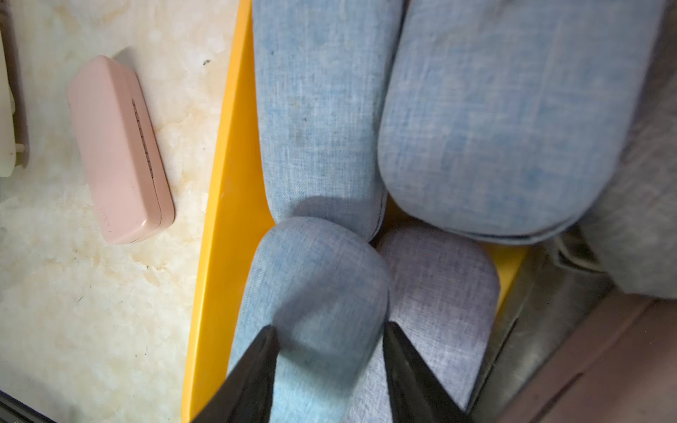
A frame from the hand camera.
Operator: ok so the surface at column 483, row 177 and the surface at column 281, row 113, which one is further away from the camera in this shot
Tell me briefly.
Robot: The surface at column 281, row 113 is more distant.
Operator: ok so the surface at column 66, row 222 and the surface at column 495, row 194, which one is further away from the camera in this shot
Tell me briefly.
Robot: The surface at column 66, row 222 is more distant.
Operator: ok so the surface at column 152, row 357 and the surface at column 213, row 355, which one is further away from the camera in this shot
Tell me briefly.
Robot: The surface at column 152, row 357 is more distant.
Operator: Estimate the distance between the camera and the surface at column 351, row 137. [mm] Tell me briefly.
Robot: Somewhere near 93 millimetres.
